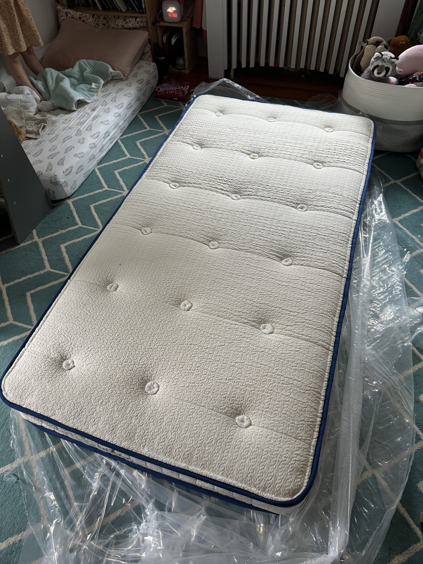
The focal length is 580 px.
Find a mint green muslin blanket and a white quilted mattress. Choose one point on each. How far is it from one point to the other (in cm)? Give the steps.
Mint green muslin blanket: pixel (73, 83), depth ≈ 342.9 cm
White quilted mattress: pixel (87, 132), depth ≈ 314.9 cm
Difference across the image ≈ 38.9 cm
Depth difference = 342.9 − 314.9 = 28.0 cm
Distance = √(difference across the image² + depth difference²) = √(38.9² + 28.0²) = 47.9 cm
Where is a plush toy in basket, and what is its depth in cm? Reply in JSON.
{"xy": [382, 67], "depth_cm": 294.3}
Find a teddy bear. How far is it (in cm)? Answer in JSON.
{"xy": [368, 53], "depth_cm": 302.6}
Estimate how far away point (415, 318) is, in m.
2.423
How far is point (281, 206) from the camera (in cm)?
233.1
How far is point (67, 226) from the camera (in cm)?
289.9
